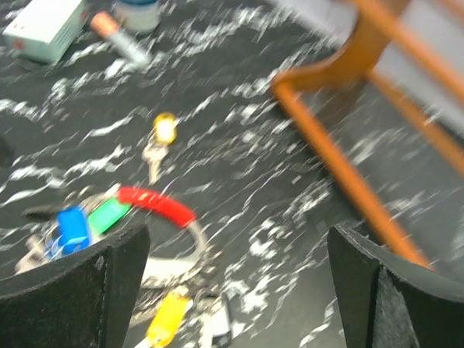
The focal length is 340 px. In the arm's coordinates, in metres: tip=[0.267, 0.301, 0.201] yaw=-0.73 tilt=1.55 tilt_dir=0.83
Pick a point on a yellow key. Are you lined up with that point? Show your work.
Yellow key: pixel (165, 324)
Spot straight below the gripper: (206, 341)
Error right in the image: about -0.035 m
Error up in the image: about 0.013 m
Image right, in the arm's axes = (cos(yaw), sin(yaw)) = (cos(-0.73), sin(-0.73)) = (0.745, -0.667)
Image up, in the arm's axes = (-sin(yaw), cos(yaw)) = (0.667, 0.745)
Move = error right * image right + error up * image up = -0.035 * (0.745, -0.667) + 0.013 * (0.667, 0.745) = (-0.017, 0.033) m
Goal = tip + move = (0.267, 0.301) + (-0.017, 0.033) = (0.250, 0.334) m
Distance to move = sqrt((-0.017)^2 + 0.033^2) = 0.037 m
Lined up (within 0.02 m)? 0.037 >= 0.02, so no
